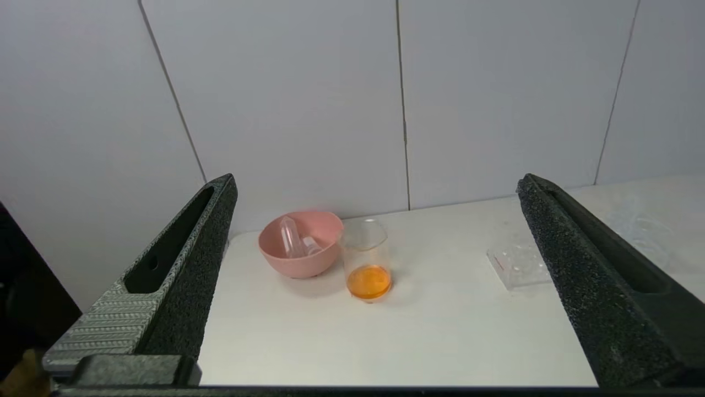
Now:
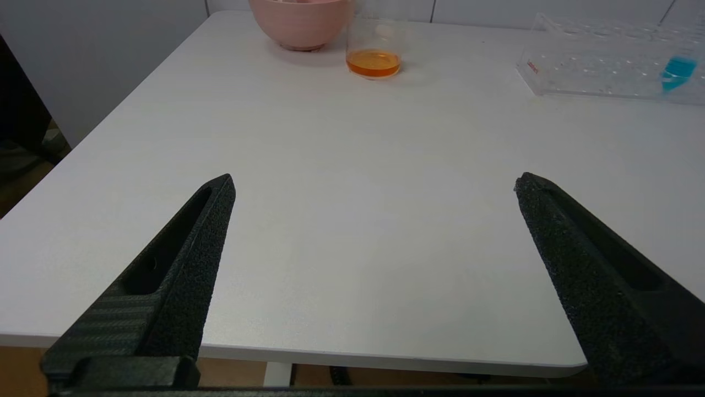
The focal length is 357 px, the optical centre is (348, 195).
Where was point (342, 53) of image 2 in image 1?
[342, 274]
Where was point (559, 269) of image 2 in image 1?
on the gripper
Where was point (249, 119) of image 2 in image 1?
[279, 376]
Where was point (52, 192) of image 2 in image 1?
out of view
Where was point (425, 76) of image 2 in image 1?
[413, 289]
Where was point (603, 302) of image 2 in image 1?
on the gripper
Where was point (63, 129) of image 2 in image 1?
hidden
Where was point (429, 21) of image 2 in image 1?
[408, 210]
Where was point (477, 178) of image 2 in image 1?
out of view
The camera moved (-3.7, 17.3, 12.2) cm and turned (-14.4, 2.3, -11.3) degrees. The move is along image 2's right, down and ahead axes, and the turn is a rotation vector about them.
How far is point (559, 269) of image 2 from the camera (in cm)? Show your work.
Same point in image 1: it moves with the camera, so can't triangulate
Depth by eye ≈ 9.7 cm
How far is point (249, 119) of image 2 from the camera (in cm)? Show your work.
Same point in image 1: (279, 376)
Lens distortion: small
Without the rotation = (279, 376) rotated by (14.4, -2.3, 11.3) degrees = (247, 259)
Disparity in y = 259 - 119 = 140 px
Pixels from centre = 259 - 195 = 64 px
Depth = (focal length · move down - pixels from centre · move ahead) / disparity = (357 · 17.3 - 64 · 12.2) / 140 = (6176.1 - 780.8) / 140 = 5395.3 / 140 = 38.5 cm
